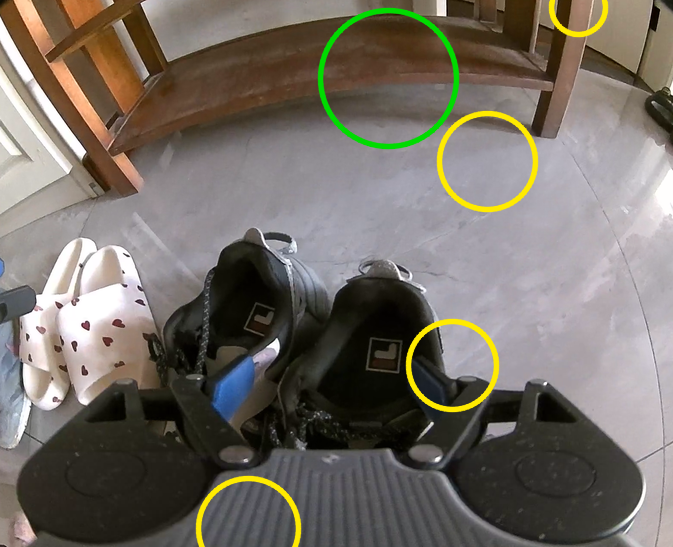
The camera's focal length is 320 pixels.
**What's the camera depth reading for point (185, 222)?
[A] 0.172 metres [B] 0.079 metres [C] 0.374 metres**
[C] 0.374 metres

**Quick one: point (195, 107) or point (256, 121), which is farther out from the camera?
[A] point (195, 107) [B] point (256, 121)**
[B] point (256, 121)

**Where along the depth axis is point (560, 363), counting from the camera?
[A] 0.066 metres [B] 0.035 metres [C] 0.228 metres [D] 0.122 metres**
[C] 0.228 metres

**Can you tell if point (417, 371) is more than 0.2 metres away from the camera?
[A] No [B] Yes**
[A] No

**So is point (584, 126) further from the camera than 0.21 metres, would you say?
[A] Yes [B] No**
[A] Yes

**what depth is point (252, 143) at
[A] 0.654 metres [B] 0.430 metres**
[B] 0.430 metres

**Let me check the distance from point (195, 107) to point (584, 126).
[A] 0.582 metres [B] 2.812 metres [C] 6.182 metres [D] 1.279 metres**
[A] 0.582 metres

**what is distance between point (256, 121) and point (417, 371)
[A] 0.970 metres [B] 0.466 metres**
[B] 0.466 metres

